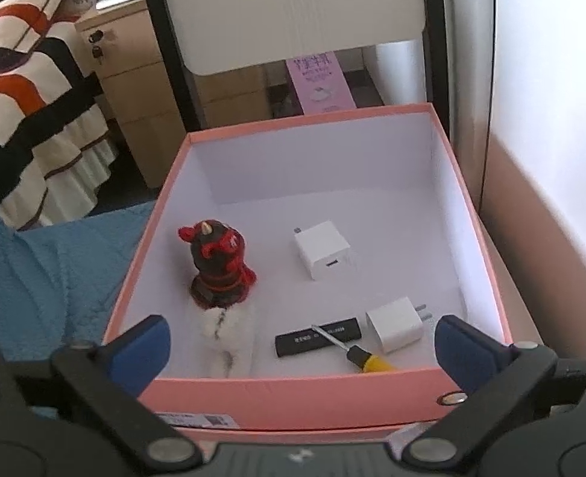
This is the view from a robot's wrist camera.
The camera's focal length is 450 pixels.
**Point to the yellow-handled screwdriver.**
(372,360)

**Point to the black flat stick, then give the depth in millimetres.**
(319,336), 425 mm

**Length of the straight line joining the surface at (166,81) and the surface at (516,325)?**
about 992 mm

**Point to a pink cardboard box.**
(296,387)

